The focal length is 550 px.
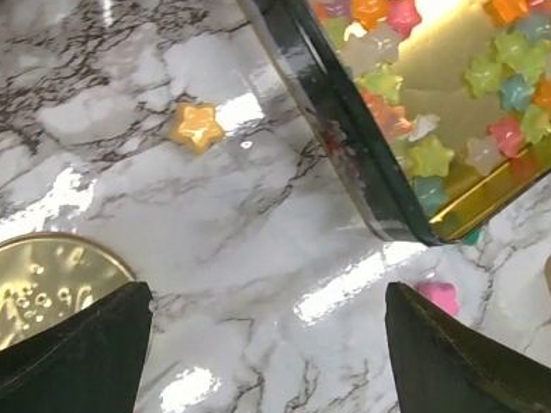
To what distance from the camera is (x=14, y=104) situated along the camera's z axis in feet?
0.763

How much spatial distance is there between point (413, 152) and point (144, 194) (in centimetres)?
13.3

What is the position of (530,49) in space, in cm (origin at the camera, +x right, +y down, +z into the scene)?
(13.8, -8.5, 29.7)

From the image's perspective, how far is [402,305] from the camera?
0.124m

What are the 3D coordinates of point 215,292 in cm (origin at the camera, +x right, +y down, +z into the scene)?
(-2.8, 4.0, 25.5)

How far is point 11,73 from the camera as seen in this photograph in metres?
0.233

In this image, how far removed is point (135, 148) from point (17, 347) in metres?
0.158

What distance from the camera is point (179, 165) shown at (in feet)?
0.826

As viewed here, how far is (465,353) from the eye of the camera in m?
0.092

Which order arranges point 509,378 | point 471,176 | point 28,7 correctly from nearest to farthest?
point 509,378, point 28,7, point 471,176

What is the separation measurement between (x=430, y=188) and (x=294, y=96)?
0.083 metres

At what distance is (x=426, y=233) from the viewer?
0.755ft

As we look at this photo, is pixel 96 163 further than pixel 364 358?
No

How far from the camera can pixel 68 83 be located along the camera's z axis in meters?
0.239

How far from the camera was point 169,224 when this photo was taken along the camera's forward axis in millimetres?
250

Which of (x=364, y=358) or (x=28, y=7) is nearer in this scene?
(x=28, y=7)

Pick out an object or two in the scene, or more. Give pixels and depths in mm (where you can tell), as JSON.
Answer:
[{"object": "loose orange star", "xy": [196, 127], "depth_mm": 239}, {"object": "pink candy", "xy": [439, 295]}, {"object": "gold round lid", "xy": [16, 291], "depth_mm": 221}]

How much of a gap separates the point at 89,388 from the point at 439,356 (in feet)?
0.215
